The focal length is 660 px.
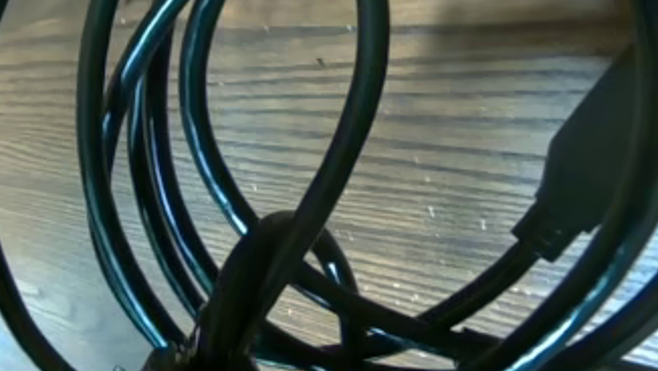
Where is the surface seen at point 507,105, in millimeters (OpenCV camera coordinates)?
(36, -17, 141)

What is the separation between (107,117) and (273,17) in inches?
2.08

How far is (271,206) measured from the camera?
0.204 m

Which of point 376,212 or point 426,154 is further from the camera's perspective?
point 376,212

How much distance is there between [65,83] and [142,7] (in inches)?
2.65

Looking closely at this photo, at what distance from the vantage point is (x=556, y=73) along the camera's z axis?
0.131 m

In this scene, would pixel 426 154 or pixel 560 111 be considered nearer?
pixel 560 111

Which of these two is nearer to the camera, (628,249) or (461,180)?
(628,249)

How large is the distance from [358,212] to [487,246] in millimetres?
36

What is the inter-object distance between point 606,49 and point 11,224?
322 mm

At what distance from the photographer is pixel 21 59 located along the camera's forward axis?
0.236 metres

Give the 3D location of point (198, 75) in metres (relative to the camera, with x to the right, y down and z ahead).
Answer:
(-0.027, -0.022, 0.130)

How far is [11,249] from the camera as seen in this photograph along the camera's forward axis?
0.370m

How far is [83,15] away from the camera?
0.198 m

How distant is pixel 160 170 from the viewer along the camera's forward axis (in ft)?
0.428

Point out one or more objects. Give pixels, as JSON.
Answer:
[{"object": "black plug", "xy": [588, 168]}, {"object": "coils", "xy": [366, 27]}]

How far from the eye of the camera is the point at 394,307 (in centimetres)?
20.0

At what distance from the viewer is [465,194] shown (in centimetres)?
16.1
